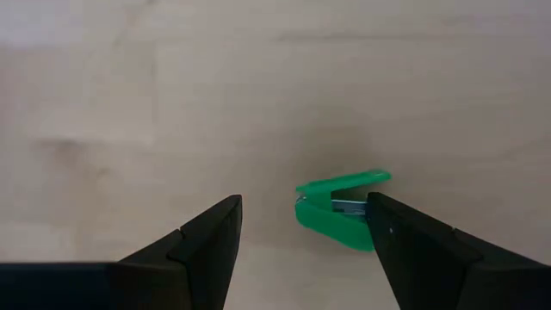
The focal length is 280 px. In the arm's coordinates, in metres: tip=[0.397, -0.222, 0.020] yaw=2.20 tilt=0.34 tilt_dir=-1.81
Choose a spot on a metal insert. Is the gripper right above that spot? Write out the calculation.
Metal insert: at (351, 207)
Going straight down, the gripper lands at: (306, 198)
Error right in the image ≈ 0.018 m
Error up in the image ≈ -0.004 m
Image right, in the arm's axes = (cos(yaw), sin(yaw)) = (cos(2.20), sin(2.20)) = (-0.589, 0.808)
Image up, in the arm's axes = (-sin(yaw), cos(yaw)) = (-0.808, -0.589)
Move = error right × image right + error up × image up = 0.018 × (-0.589, 0.808) + (-0.004) × (-0.808, -0.589) = (-0.007, 0.017) m
Target = tip + move = (0.397, -0.222) + (-0.007, 0.017) = (0.390, -0.205) m
Distance to move = √((-0.007)² + 0.017²) = 0.018 m
Lined up (within 0.02 m)? 0.018 < 0.02, so yes
